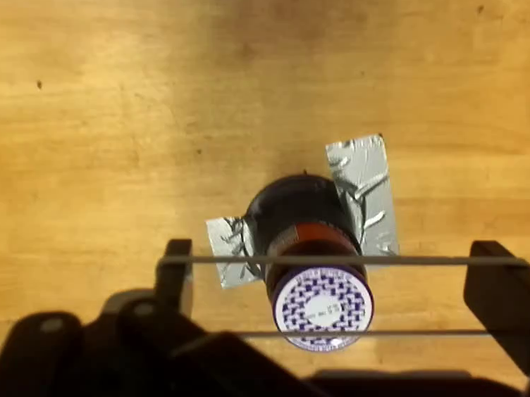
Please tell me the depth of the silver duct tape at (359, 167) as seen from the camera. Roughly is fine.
approx. 0.44 m
